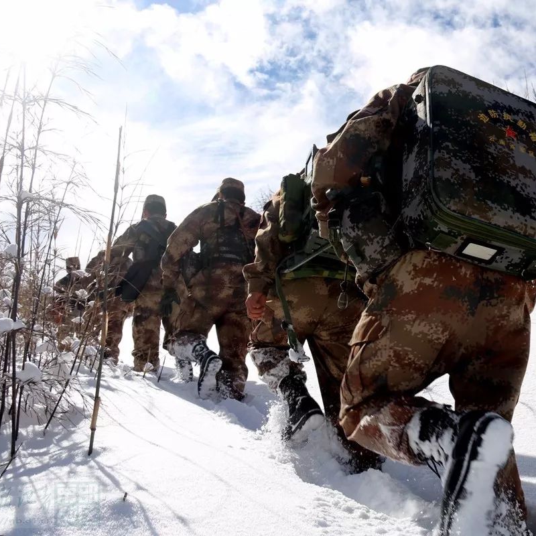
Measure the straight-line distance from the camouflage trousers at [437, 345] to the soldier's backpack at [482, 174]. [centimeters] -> Approximately 44.9 centimeters.
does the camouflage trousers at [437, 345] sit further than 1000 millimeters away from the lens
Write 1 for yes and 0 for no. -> 1
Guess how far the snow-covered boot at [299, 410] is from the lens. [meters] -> Approximately 2.386 meters.
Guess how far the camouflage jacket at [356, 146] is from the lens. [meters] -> Approximately 1.661 meters.
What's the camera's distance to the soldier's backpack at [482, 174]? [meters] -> Approximately 1.478 meters.
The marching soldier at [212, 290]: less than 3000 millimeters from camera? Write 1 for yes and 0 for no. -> 0
